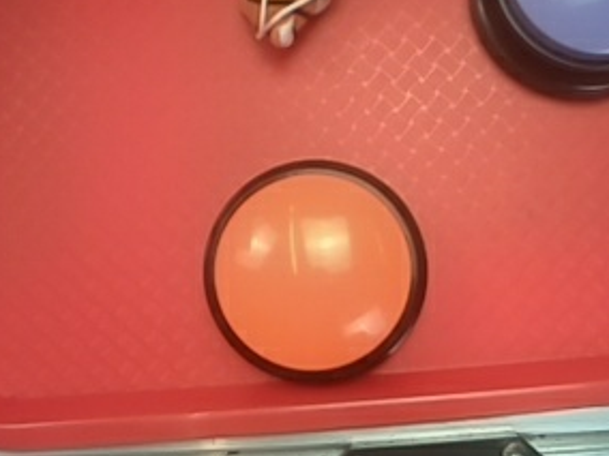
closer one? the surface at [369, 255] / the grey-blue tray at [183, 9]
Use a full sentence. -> The camera can't see the grey-blue tray from here.
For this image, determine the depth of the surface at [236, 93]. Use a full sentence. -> The distance between the lens and the surface at [236, 93] is 292mm.
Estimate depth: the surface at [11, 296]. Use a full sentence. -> From the viewpoint of this photo, the surface at [11, 296] is 291mm away.
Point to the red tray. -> [35, 352]
